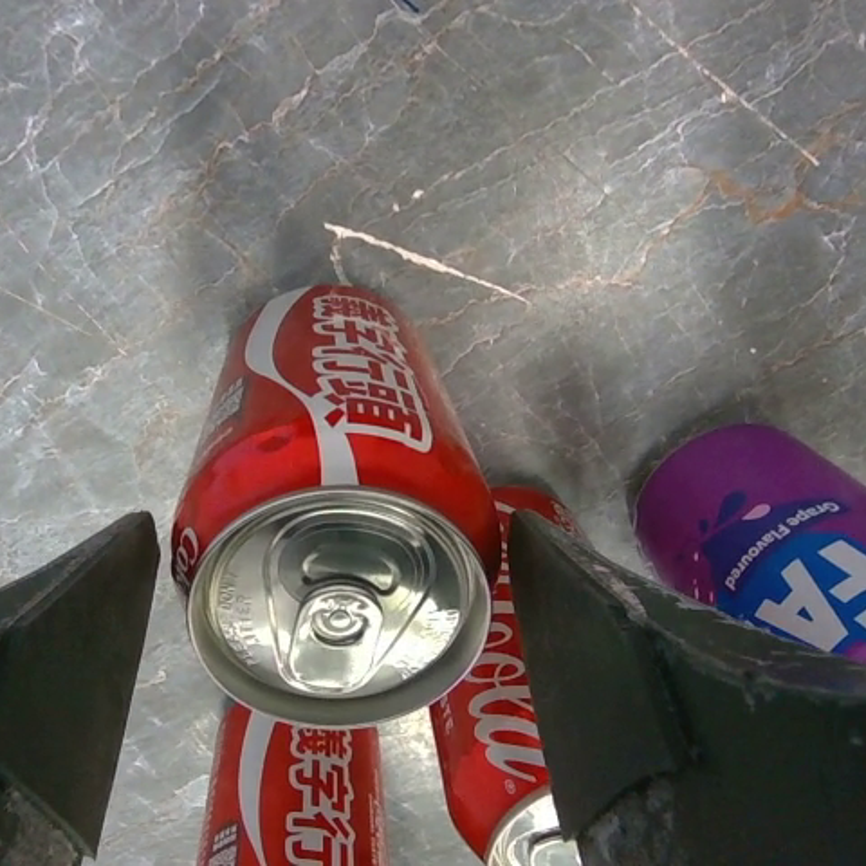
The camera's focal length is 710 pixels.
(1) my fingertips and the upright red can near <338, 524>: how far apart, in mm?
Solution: 33
